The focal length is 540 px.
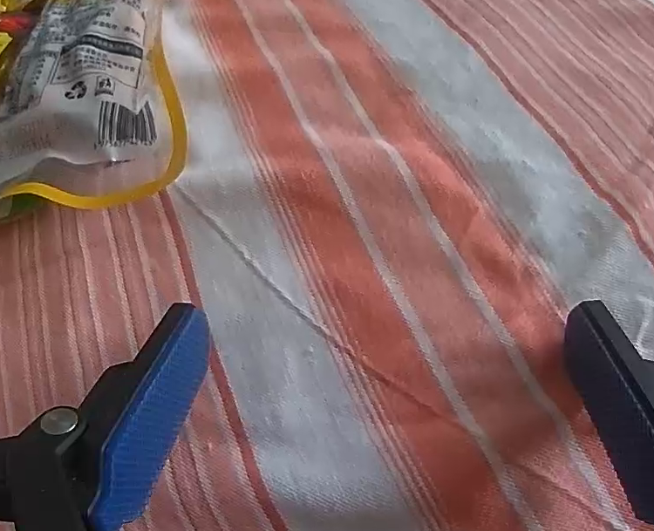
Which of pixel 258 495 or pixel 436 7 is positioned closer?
pixel 258 495

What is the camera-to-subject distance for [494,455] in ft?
0.348

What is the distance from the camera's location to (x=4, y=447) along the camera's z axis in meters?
0.075

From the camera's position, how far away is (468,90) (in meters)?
0.155

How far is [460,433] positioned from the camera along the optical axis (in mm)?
110

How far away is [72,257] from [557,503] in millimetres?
137

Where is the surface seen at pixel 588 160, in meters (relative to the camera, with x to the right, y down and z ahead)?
(0.073, -0.028, 0.137)

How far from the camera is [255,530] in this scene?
0.347ft

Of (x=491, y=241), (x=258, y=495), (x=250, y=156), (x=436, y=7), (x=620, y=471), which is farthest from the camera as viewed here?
(x=436, y=7)

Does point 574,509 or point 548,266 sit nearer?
point 574,509

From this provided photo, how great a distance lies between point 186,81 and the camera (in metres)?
0.172

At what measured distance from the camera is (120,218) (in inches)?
5.82

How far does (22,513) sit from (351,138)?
126mm

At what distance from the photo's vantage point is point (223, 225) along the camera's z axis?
0.142m

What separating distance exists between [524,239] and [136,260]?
4.02 inches

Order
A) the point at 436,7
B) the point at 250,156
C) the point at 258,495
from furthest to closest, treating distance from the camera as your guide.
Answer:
the point at 436,7, the point at 250,156, the point at 258,495

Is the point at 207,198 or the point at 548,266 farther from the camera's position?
the point at 207,198

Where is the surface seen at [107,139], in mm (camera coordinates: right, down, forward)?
(-61, -33, 138)

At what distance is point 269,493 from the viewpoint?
0.109m

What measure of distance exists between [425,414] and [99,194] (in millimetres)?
110

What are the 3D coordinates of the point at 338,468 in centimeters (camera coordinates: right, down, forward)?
(0.2, 4.4, 11.0)

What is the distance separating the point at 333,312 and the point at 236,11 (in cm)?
12.9
